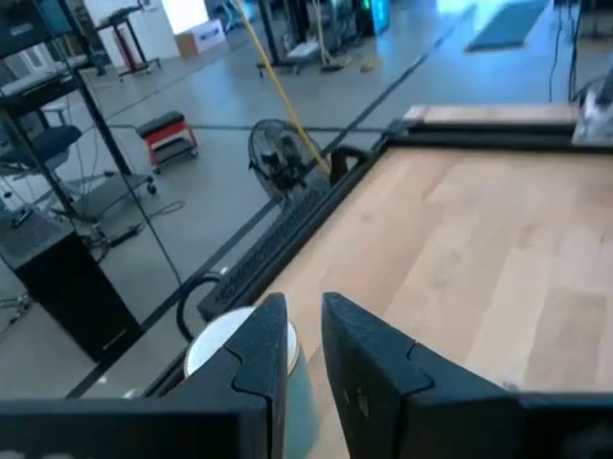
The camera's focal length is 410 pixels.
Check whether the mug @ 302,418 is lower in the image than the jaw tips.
yes
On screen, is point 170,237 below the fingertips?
no
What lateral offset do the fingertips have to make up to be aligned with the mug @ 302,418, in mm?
right: 23 millimeters
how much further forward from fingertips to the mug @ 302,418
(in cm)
about 17.0 centimeters
